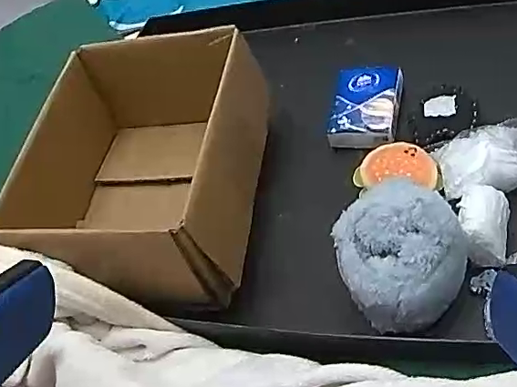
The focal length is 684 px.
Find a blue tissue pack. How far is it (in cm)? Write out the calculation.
Location: (366, 104)
Opposite edges: (332, 108), (399, 108)
Span in the image = 399 - 332 = 67 px
Physical span ~ 5.1 cm
Depth = focal length * physical span / span in the image = 684 * 5.1 / 67 = 52.1 cm
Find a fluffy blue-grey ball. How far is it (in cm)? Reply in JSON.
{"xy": [398, 255], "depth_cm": 37.0}
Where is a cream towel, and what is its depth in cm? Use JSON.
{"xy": [215, 378], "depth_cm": 35.6}
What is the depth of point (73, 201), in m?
0.514
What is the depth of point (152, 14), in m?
0.751
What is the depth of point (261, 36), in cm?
64.8
